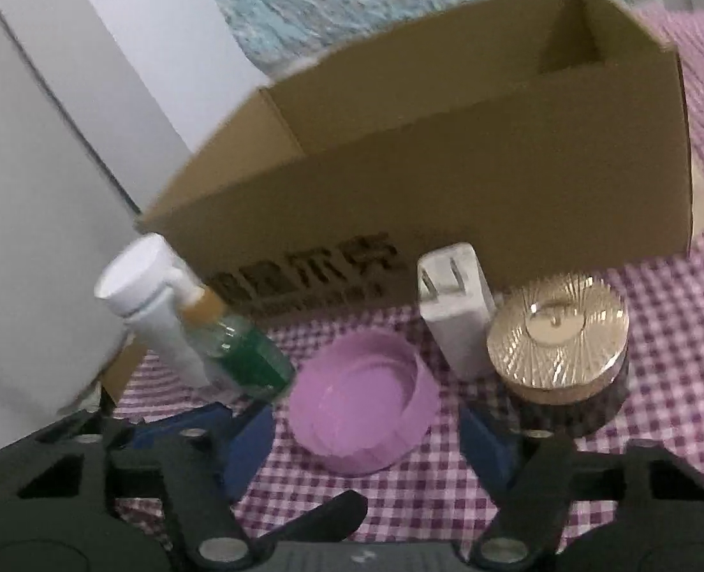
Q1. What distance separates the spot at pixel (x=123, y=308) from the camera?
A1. 28.5 centimetres

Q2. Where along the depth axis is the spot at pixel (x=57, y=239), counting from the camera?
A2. 113.2 centimetres

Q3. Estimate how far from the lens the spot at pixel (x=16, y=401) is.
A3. 98.2 centimetres

